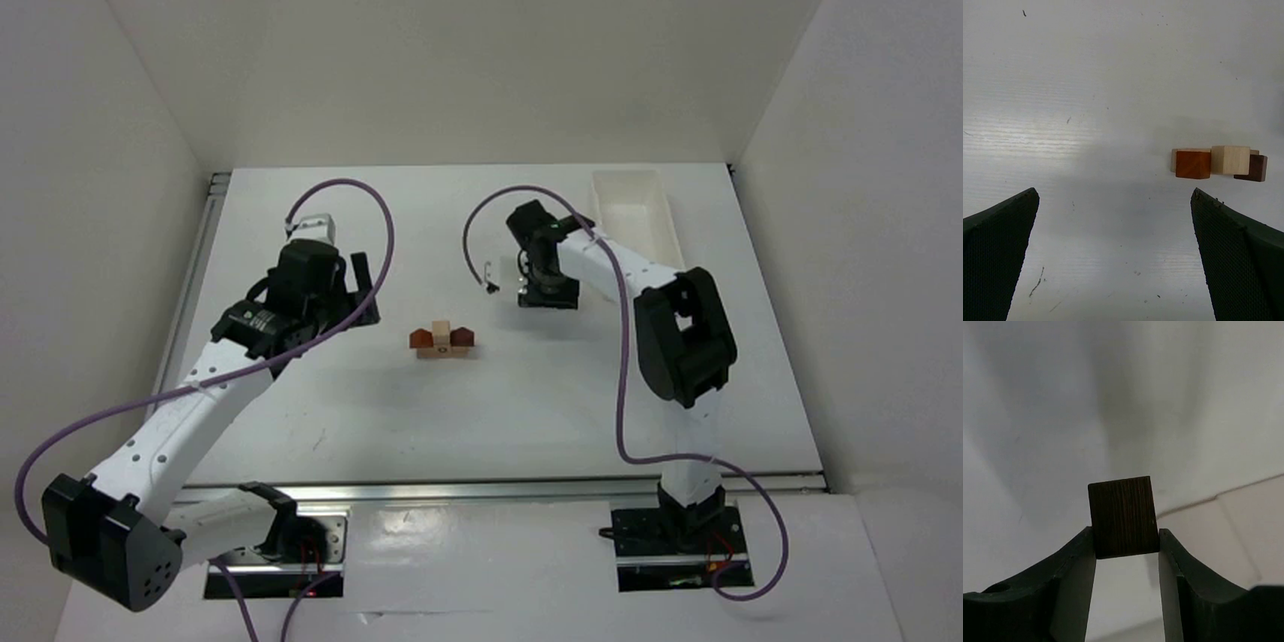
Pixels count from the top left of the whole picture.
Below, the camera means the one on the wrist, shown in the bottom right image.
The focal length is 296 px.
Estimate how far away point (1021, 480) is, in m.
0.166
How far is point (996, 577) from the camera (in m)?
0.243
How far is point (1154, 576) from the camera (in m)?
0.342
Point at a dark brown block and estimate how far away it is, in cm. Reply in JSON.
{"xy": [1122, 513], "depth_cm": 13.4}
